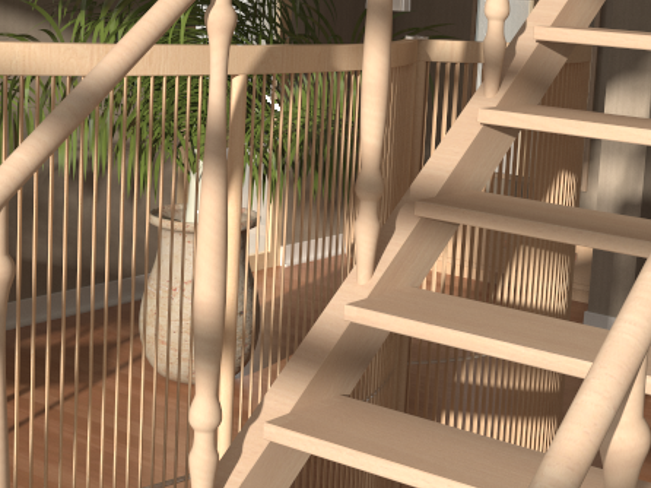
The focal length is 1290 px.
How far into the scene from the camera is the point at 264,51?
2.33 meters

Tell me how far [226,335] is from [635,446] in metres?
1.28

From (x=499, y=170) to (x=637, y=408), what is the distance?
196cm

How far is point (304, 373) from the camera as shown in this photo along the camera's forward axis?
2.35m

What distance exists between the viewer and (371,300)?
2414mm

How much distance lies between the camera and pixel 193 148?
5609 millimetres

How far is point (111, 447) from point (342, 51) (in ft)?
9.14

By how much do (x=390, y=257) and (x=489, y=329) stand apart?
309 mm

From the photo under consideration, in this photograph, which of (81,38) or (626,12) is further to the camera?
(626,12)

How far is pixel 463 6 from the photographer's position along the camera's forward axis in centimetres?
818

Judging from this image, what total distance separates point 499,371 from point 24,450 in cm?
224

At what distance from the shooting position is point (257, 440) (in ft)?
7.49

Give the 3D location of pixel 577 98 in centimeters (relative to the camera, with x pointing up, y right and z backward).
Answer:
(38, 66, -336)

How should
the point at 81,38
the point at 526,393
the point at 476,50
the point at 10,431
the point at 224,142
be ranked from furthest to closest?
the point at 81,38
the point at 10,431
the point at 526,393
the point at 476,50
the point at 224,142

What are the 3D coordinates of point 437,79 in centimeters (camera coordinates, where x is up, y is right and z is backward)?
(38, 26, -300)

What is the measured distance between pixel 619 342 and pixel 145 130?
173 inches

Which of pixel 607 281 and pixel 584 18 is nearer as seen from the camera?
pixel 584 18

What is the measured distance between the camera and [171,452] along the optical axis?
4.90 metres

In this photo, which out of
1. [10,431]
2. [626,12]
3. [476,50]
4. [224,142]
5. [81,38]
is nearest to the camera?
[224,142]

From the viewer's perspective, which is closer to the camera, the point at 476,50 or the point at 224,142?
the point at 224,142

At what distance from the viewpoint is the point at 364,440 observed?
2.18 metres

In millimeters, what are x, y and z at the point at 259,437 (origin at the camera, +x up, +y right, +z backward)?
(-334, -113, -2285)

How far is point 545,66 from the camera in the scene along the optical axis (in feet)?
9.28
